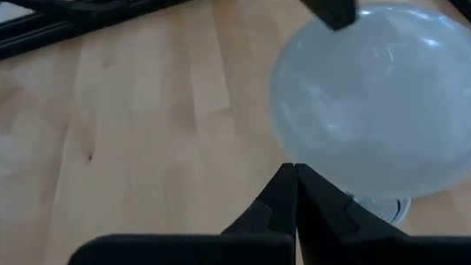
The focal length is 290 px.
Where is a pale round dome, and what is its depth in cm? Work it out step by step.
Position in the image: (387, 93)
Opposite edges: (386, 3), (386, 197)
Span in pixels = 197 - 3 = 194 px
Actual span ≈ 9.1 cm
Distance from the camera = focal length * actual span / span in pixels = 290 * 9.1 / 194 = 13.6 cm
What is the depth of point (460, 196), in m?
0.240
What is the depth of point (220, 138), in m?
0.315
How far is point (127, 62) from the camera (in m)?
0.408
